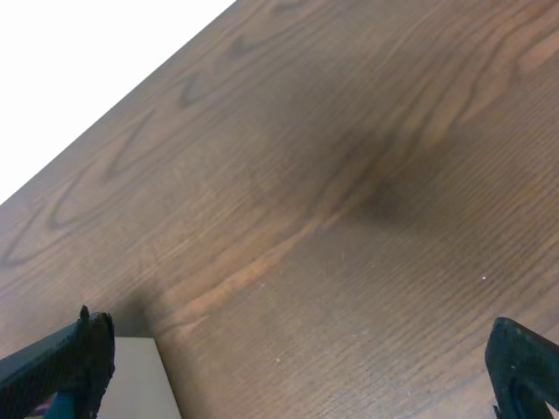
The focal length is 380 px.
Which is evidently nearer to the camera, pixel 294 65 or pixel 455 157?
pixel 455 157

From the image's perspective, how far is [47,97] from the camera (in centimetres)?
49.1

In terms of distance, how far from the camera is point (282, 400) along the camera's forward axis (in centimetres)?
31.3

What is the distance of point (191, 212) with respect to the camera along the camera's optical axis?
1.379 feet

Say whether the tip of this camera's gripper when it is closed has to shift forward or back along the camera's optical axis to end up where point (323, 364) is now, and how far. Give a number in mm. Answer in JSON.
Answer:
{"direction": "forward", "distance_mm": 214}

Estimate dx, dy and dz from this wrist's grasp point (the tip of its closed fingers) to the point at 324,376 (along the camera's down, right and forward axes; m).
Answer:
(0.101, 0.032, 0.210)

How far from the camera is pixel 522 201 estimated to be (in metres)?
0.285

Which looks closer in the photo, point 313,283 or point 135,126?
point 313,283

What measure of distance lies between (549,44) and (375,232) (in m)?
0.225

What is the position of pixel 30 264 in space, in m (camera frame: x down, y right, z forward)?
(0.072, -0.321, 0.503)

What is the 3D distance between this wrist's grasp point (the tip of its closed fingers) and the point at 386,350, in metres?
0.225

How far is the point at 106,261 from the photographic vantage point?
17.71 inches

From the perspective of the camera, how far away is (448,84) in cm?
34.4

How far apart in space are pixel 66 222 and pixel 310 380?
37.7 centimetres

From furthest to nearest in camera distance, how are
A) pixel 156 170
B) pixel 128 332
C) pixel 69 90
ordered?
pixel 69 90, pixel 156 170, pixel 128 332

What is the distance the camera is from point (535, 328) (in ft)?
0.837

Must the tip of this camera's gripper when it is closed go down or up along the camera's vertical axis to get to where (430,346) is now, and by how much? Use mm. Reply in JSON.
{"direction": "down", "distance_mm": 69}

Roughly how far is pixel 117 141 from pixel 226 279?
0.270m

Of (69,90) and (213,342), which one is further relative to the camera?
(69,90)

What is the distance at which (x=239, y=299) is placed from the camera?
361 mm

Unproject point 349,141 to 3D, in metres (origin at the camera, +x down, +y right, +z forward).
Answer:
(-0.067, 0.070, 0.368)

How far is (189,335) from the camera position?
371mm

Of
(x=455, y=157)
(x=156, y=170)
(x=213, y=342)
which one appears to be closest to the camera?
(x=455, y=157)

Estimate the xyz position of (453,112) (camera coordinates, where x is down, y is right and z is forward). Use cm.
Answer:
(-8.8, 15.8, 33.3)

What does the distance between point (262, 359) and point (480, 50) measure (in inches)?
13.64

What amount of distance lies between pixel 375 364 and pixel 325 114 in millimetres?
243

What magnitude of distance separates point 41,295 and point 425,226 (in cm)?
45.5
